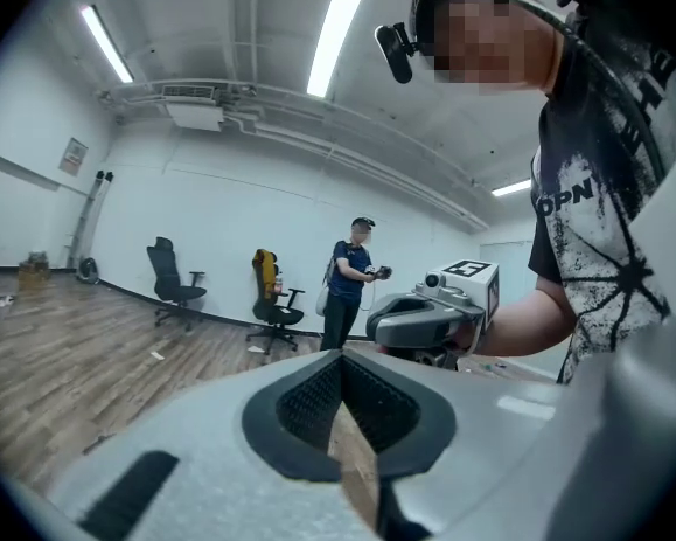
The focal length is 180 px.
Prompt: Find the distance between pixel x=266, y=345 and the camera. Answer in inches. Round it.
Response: 81 in or so.

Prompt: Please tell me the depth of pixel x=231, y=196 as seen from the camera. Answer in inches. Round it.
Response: Estimated at 91 in.

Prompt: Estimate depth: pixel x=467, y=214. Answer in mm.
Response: 3005 mm.

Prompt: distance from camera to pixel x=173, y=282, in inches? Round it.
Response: 70 in.

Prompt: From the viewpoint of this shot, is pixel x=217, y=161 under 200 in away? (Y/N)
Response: Y.

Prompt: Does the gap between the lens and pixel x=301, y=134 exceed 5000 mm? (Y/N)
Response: N.

